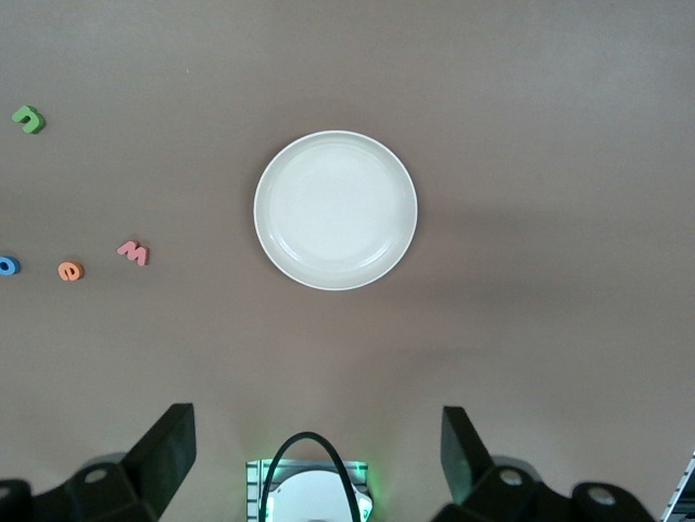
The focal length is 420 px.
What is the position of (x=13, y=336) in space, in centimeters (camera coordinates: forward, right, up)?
(57.0, -46.1, -10.1)

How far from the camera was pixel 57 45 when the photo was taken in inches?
17.67

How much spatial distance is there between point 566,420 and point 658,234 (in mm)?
323

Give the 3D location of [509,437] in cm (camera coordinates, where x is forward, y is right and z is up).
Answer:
(68.6, 26.2, -28.7)

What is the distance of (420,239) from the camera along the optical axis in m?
0.552

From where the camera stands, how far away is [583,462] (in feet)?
2.354

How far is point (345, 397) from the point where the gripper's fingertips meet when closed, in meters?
0.496

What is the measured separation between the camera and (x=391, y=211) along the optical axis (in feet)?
1.738

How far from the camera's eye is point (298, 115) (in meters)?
0.489

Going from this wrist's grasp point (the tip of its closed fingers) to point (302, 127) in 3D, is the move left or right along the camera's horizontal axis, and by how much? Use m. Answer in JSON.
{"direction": "left", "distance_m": 0.045}

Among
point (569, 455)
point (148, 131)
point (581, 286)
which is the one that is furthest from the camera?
point (569, 455)

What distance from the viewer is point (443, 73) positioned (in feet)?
1.580

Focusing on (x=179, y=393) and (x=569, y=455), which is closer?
(x=179, y=393)

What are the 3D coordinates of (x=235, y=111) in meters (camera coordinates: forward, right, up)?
(0.483, -0.133, 0.174)

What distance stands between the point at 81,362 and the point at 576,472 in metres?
0.816

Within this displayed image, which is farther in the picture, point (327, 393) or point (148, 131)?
point (327, 393)

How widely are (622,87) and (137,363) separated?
28.77 inches

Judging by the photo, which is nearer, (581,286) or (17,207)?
(17,207)

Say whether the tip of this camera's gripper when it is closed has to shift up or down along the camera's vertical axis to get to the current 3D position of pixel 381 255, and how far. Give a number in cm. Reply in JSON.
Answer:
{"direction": "up", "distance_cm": 7.0}

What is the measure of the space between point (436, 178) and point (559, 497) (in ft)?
1.490

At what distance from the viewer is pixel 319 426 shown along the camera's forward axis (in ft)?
2.154

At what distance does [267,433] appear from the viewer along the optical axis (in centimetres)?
65.5

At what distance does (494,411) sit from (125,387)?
1.849 feet

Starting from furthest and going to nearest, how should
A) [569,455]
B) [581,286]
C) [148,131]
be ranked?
[569,455], [581,286], [148,131]

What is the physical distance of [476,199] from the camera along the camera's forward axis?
537 mm

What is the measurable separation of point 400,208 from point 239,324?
0.892ft

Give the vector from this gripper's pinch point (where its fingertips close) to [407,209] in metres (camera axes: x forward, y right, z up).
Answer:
(0.356, 0.082, 0.126)
